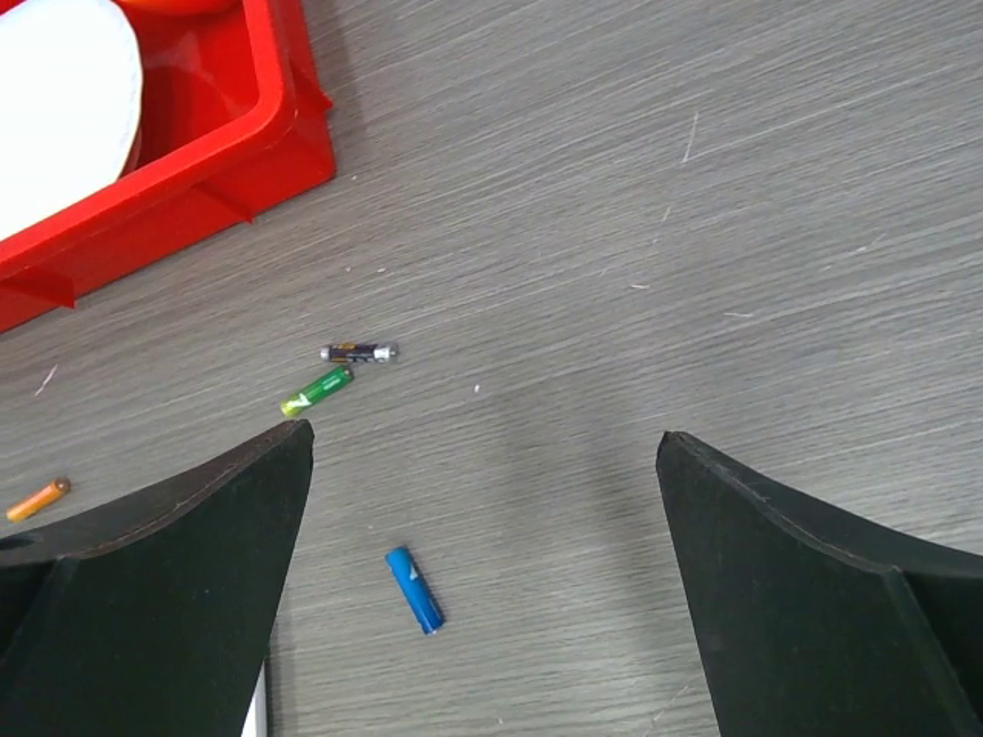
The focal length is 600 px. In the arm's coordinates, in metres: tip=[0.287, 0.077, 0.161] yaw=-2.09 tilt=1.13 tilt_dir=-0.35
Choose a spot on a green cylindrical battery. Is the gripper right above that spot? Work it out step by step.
Green cylindrical battery: pixel (340, 376)
Where the gripper would land: (590, 472)
Offset right in the image ≈ -0.132 m
Offset up in the image ≈ 0.051 m
Image right, in the arm's axes = (cos(yaw), sin(yaw)) = (cos(-2.09), sin(-2.09)) = (-0.496, -0.868)
Image up, in the arm's axes = (-sin(yaw), cos(yaw)) = (0.868, -0.496)
Move = offset right · image right + offset up · image up = -0.132 · (-0.496, -0.868) + 0.051 · (0.868, -0.496) = (0.110, 0.089) m
Goal = tip + move = (0.287, 0.077) + (0.110, 0.089) = (0.397, 0.166) m
Distance to move = √(0.110² + 0.089²) = 0.141 m
Lined up (within 0.02 m)? 0.141 ≥ 0.02, so no
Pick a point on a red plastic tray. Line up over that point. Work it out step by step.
Red plastic tray: pixel (234, 131)
Where the gripper would land: (590, 472)
Offset right in the image ≈ -0.150 m
Offset up in the image ≈ 0.157 m
Image right, in the arm's axes = (cos(yaw), sin(yaw)) = (cos(-2.09), sin(-2.09)) = (-0.496, -0.868)
Image up, in the arm's axes = (-sin(yaw), cos(yaw)) = (0.868, -0.496)
Move = offset right · image right + offset up · image up = -0.150 · (-0.496, -0.868) + 0.157 · (0.868, -0.496) = (0.211, 0.052) m
Goal = tip + move = (0.287, 0.077) + (0.211, 0.052) = (0.498, 0.129) m
Distance to move = √(0.211² + 0.052²) = 0.217 m
Lined up to begin with (within 0.02 m)? 0.217 ≥ 0.02, so no
